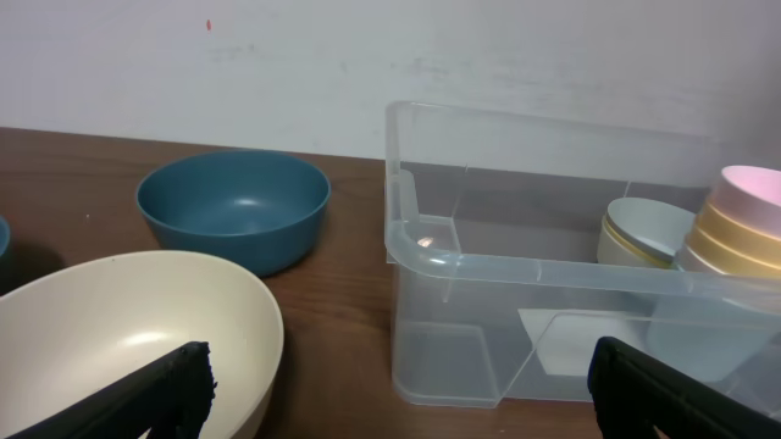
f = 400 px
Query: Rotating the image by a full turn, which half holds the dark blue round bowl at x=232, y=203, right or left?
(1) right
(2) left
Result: (2) left
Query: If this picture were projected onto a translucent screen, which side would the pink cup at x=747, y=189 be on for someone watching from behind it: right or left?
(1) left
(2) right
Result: (1) left
